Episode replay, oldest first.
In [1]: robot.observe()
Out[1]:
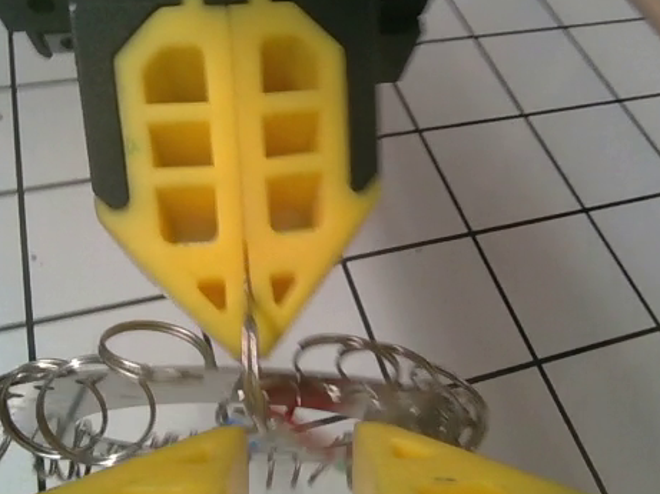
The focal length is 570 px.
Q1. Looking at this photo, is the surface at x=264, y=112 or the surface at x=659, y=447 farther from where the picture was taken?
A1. Probably the surface at x=659, y=447.

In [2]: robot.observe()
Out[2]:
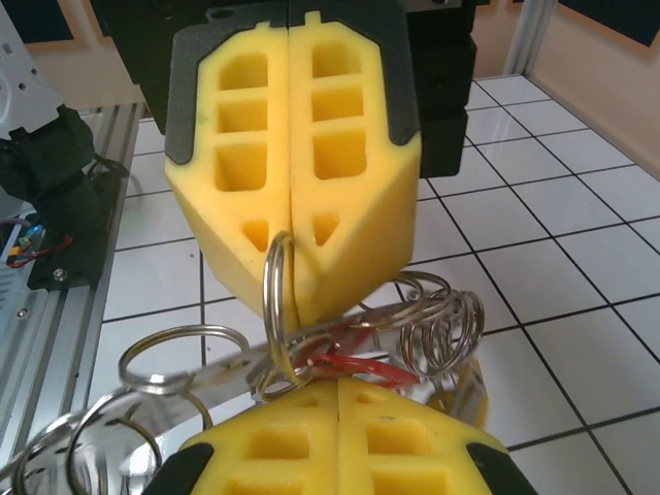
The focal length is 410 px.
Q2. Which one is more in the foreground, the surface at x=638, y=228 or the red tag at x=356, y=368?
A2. The red tag at x=356, y=368, it seems.

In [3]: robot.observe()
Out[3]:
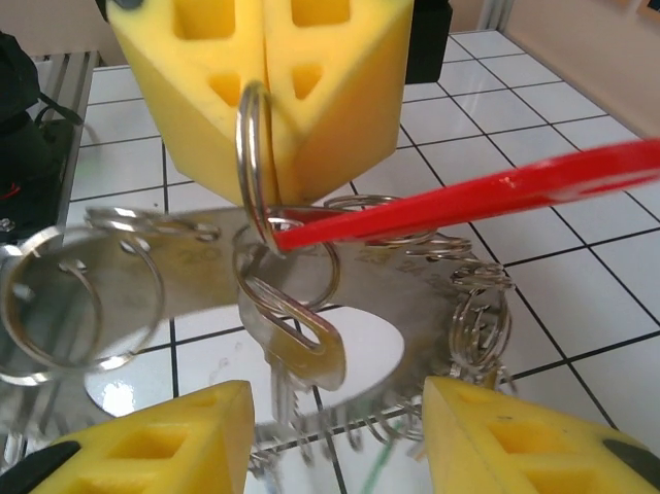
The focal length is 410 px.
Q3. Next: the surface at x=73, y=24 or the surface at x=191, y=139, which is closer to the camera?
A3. The surface at x=191, y=139 sits closer.

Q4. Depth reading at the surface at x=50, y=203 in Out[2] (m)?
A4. Depth: 0.43m.

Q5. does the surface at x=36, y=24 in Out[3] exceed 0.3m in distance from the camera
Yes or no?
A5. Yes.

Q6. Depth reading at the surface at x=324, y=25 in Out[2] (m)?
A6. 0.09m or so.

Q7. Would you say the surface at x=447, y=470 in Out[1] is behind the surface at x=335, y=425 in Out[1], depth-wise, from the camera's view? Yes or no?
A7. No.

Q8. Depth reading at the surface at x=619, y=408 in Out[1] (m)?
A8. 0.36m from the camera.

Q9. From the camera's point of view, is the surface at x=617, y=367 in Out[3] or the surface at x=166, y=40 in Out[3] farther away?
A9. My answer is the surface at x=617, y=367 in Out[3].

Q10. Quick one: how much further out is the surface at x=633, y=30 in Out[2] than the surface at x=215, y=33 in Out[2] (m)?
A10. Approximately 0.50m.

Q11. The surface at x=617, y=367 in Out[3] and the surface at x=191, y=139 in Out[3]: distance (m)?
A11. About 0.37m.

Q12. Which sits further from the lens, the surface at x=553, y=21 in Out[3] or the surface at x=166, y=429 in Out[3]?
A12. The surface at x=553, y=21 in Out[3] is the farther one.

